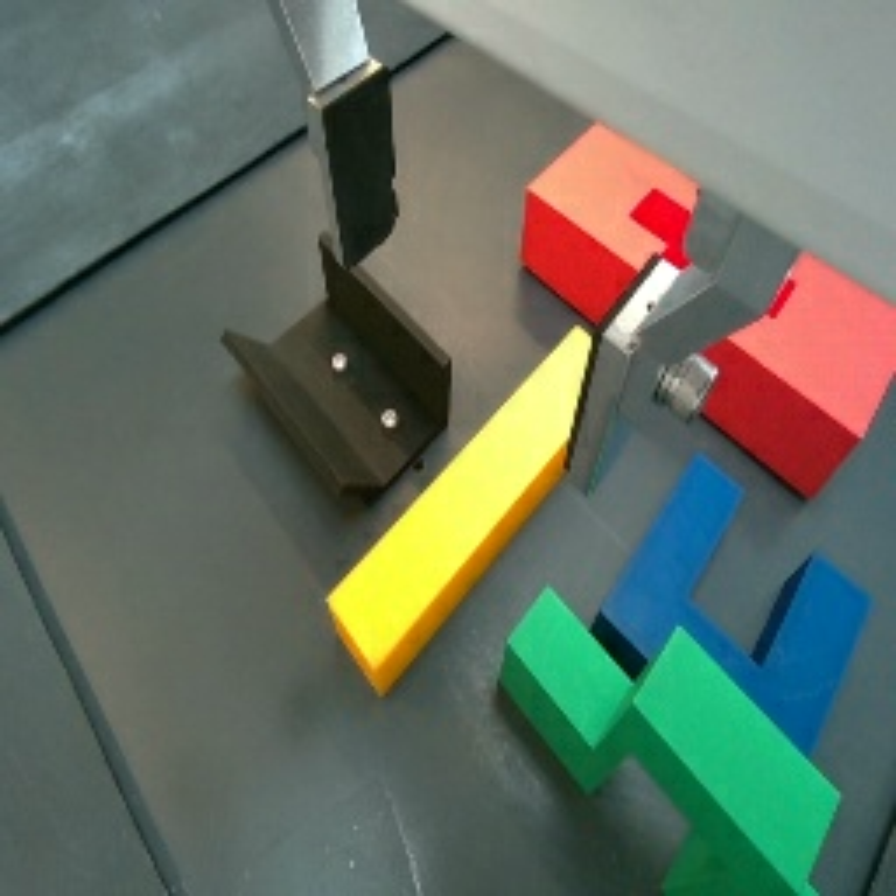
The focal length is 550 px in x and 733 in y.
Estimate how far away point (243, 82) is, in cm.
46.3
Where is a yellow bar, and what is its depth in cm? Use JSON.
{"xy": [407, 582], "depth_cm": 27.1}
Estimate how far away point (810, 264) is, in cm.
34.5
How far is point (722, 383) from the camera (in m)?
0.34
